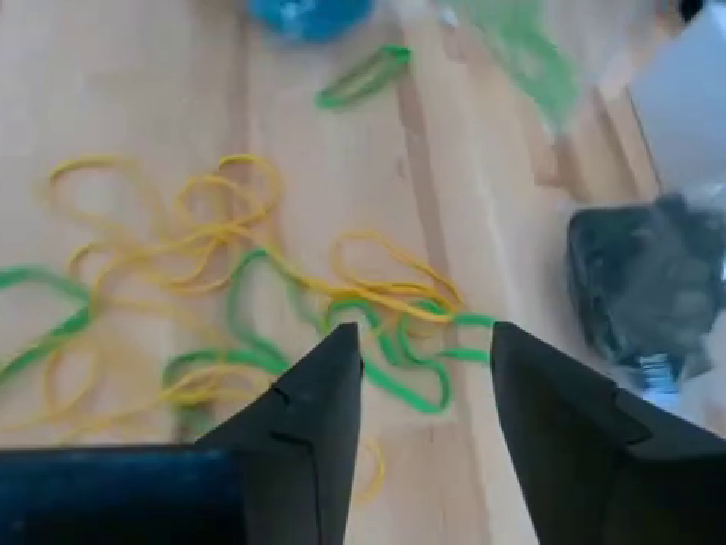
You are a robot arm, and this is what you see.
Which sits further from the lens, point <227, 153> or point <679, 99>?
point <679, 99>
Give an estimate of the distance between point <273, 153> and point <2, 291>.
5.5in
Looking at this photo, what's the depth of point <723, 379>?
11.6in
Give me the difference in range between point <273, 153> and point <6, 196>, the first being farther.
1.8in
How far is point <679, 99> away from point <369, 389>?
11.8in
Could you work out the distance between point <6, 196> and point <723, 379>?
15.9in
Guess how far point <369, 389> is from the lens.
9.3in
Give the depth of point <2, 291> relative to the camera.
8.4in
